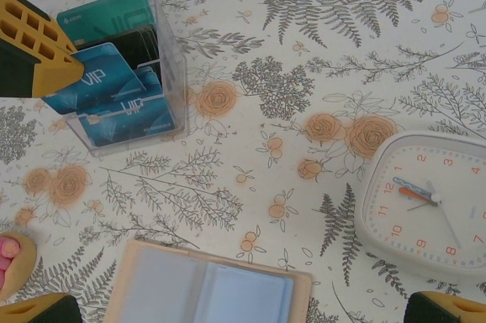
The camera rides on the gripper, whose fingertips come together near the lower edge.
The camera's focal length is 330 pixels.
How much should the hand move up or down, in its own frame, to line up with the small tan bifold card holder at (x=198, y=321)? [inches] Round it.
5 in down.
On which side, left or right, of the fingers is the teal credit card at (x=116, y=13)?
Left.
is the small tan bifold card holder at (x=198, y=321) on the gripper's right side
No.
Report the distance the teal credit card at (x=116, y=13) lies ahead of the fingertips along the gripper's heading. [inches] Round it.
11 in.
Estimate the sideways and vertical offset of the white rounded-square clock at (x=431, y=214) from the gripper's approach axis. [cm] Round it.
12 cm to the right; 4 cm down.
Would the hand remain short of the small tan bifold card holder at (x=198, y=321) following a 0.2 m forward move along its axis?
No.
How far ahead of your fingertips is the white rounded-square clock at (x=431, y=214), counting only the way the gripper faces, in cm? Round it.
11 cm.
